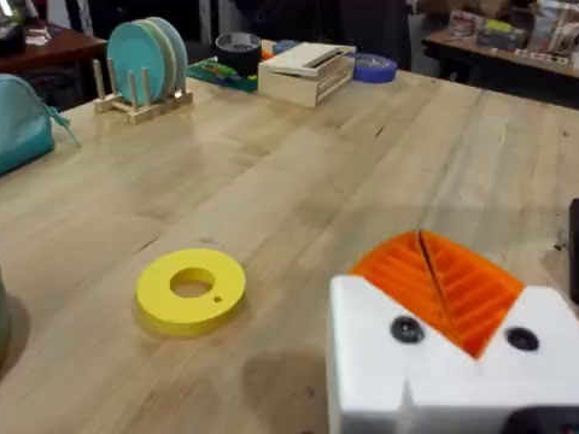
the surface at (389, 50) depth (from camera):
1.529 meters.
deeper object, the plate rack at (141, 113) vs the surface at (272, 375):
The plate rack at (141, 113).
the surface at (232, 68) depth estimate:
0.819 meters.
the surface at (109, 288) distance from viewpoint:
0.387 meters.
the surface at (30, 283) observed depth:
0.389 meters.
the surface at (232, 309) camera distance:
0.357 meters.
